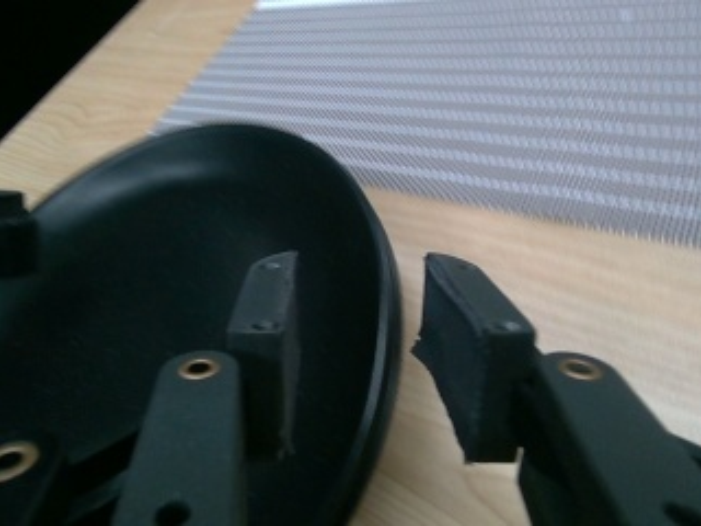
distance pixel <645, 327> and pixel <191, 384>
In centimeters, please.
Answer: approx. 15 cm
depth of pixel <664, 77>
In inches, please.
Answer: approx. 8 in
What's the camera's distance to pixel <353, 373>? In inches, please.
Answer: approx. 6 in
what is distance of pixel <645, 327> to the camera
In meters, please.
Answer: approx. 0.16 m
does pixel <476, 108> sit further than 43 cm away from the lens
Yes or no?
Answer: no
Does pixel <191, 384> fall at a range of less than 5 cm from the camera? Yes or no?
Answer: no
